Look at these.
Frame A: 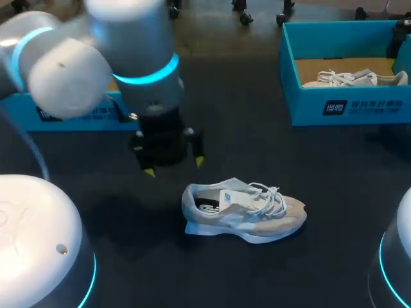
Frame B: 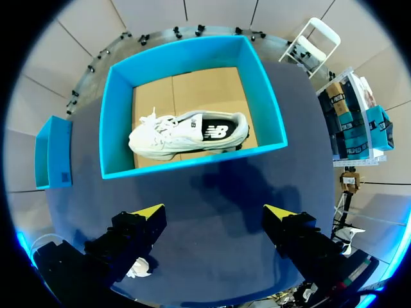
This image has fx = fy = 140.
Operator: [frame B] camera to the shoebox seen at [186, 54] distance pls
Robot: 28.1 cm
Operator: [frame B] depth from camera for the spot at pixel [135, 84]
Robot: 34.2 cm
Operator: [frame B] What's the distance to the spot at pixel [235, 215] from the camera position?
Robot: 34.7 cm
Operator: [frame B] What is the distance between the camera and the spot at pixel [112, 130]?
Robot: 25.1 cm
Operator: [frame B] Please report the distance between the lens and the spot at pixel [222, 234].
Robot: 34.2 cm
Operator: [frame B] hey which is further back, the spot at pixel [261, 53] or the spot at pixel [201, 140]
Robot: the spot at pixel [261, 53]
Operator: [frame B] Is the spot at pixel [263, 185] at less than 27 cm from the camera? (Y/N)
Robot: N
